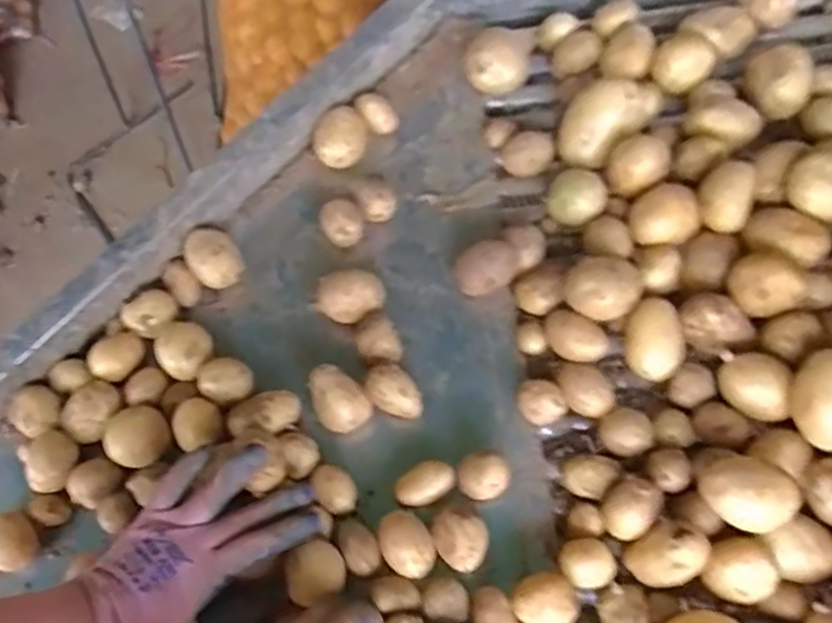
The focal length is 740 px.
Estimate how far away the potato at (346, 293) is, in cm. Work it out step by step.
Edge pixels: (315, 297), (385, 297)
Physical span ≈ 5.6 cm
Span in pixels = 385 − 315 = 70 px
Depth = focal length × physical span ÷ span in pixels = 740 × 5.6 ÷ 70 = 59.2 cm
